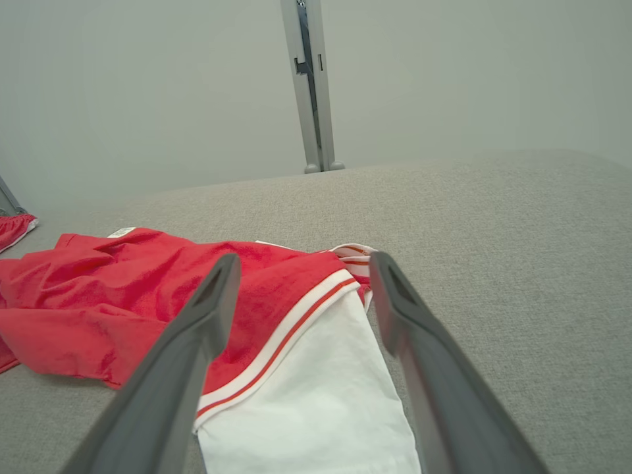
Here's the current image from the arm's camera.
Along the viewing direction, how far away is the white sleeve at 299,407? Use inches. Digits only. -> 8.4
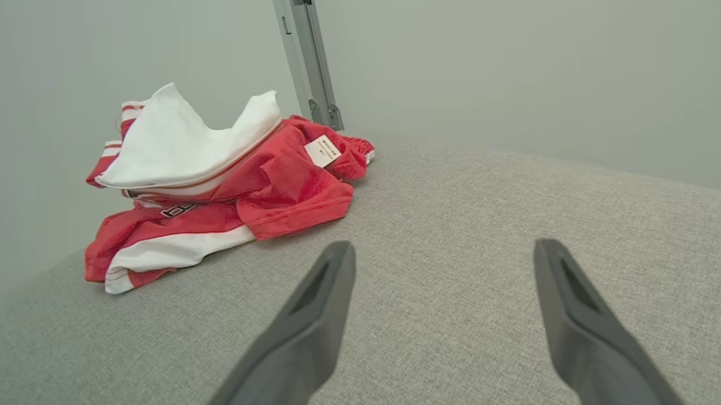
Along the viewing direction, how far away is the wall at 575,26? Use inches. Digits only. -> 27.7
